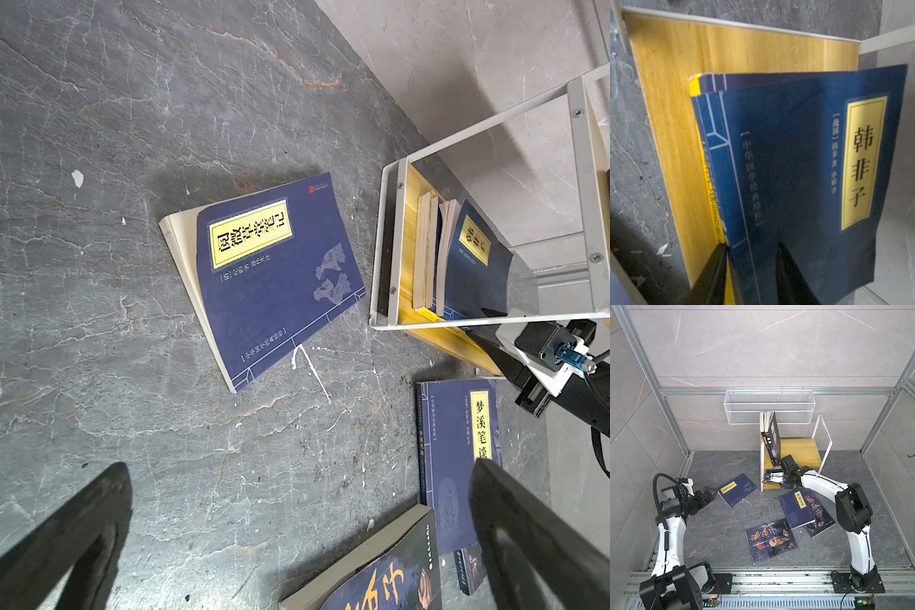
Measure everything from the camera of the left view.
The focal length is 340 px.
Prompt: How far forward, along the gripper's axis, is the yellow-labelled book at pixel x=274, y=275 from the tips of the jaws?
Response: approx. 8.1 inches

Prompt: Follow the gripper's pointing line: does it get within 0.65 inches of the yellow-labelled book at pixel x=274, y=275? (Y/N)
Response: N

